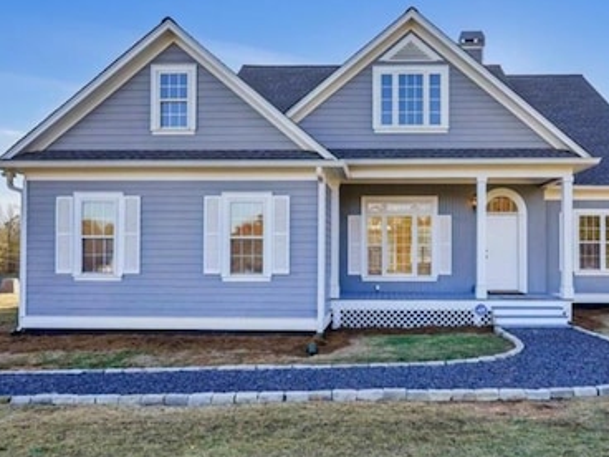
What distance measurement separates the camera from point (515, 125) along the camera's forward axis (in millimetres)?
11410

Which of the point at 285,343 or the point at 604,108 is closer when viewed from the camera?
the point at 285,343

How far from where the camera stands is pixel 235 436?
483 cm

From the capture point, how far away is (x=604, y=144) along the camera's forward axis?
14292 millimetres

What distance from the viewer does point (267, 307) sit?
1041 cm

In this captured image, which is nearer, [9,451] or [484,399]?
[9,451]

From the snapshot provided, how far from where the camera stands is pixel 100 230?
11088 mm

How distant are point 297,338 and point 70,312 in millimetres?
4831

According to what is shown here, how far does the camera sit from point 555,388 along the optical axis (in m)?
5.82

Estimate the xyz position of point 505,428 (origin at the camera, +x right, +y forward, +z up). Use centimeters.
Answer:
(201, 469, -199)

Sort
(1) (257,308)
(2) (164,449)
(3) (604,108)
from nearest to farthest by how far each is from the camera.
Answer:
(2) (164,449) → (1) (257,308) → (3) (604,108)

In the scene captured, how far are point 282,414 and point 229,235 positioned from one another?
5669 millimetres

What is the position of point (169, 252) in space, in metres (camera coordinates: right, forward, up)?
(-2.73, 10.78, -0.51)

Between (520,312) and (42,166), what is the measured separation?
1061 centimetres

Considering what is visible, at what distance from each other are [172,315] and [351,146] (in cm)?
550

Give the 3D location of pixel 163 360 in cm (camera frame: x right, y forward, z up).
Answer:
(-231, 864, -221)

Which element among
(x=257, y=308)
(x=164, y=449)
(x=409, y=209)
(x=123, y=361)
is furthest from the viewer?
(x=409, y=209)

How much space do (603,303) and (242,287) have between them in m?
10.1

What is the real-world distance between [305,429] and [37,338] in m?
8.01

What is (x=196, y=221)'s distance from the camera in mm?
10710

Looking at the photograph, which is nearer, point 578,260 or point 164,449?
point 164,449

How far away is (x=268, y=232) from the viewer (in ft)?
34.3

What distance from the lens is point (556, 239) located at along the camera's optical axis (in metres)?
12.7
